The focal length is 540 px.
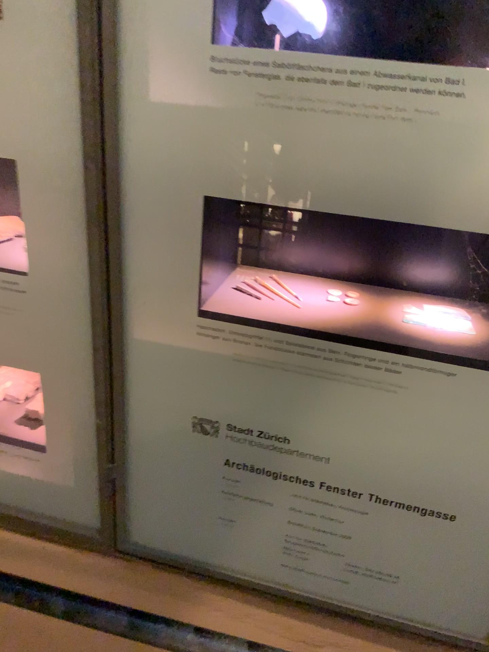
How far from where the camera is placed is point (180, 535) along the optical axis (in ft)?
2.77

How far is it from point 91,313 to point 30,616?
697mm

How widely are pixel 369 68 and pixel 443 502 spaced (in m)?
0.53

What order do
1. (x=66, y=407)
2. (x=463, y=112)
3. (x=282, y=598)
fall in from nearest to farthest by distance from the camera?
(x=463, y=112) → (x=66, y=407) → (x=282, y=598)

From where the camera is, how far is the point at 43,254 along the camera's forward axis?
712 mm

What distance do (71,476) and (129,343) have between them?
0.29m

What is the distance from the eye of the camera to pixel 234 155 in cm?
58

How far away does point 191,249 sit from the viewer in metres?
0.64

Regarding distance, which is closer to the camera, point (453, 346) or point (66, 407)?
point (453, 346)

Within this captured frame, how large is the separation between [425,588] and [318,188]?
58 cm

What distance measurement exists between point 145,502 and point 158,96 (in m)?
0.58

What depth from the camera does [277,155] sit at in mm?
574

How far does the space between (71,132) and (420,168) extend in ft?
1.30

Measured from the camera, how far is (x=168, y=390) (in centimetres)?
74

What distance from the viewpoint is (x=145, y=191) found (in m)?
0.62

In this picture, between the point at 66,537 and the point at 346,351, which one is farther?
the point at 66,537

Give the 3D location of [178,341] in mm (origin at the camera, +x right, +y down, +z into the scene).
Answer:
(-85, 29, 705)

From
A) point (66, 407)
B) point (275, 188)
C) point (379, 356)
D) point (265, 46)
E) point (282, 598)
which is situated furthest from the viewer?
point (282, 598)

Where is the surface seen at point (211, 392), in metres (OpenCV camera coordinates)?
(-0.04, 0.10, 0.73)

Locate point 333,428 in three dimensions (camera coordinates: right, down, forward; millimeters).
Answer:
(116, 140, 696)

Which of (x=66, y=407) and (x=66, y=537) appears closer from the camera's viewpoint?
(x=66, y=407)

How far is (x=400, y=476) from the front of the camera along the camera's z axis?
0.70 meters

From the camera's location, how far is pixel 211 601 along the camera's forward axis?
2.95 ft
